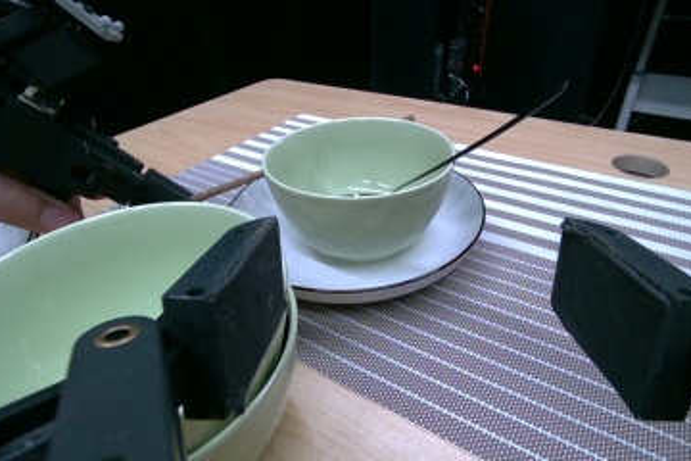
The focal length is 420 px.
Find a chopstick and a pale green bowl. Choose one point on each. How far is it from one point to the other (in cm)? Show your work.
Chopstick: pixel (246, 179), depth ≈ 32.1 cm
Pale green bowl: pixel (348, 156), depth ≈ 32.0 cm
Gap across the image ≈ 8.0 cm
Depth gap = 32.1 - 32.0 = 0.1 cm
Total distance = √(gap across the image² + depth gap²) = √(8.0² + 0.1²) = 8.0 cm
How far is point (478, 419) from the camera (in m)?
0.194
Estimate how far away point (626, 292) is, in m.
0.078
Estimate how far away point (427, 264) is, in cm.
27.3
